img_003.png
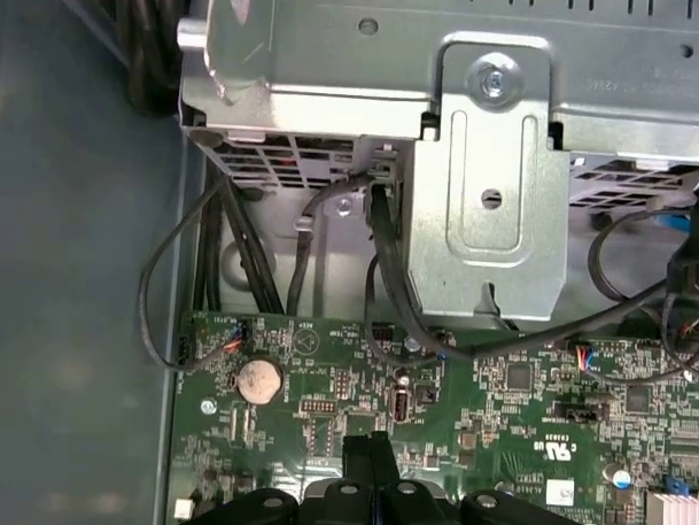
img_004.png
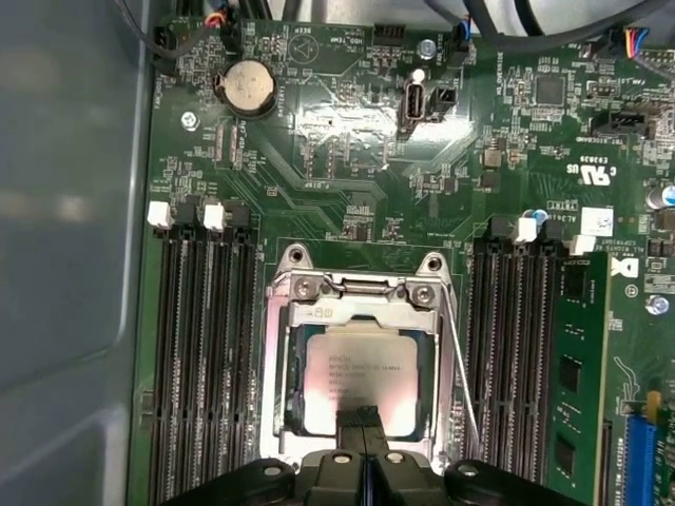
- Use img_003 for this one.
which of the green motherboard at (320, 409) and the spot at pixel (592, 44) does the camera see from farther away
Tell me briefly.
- That's the green motherboard at (320, 409).
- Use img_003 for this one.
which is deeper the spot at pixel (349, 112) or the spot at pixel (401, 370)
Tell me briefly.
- The spot at pixel (401, 370).
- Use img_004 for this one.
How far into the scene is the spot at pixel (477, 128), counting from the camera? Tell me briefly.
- I'd estimate 171 millimeters.
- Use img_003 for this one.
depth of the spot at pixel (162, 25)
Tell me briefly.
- Looks like 130 millimeters.
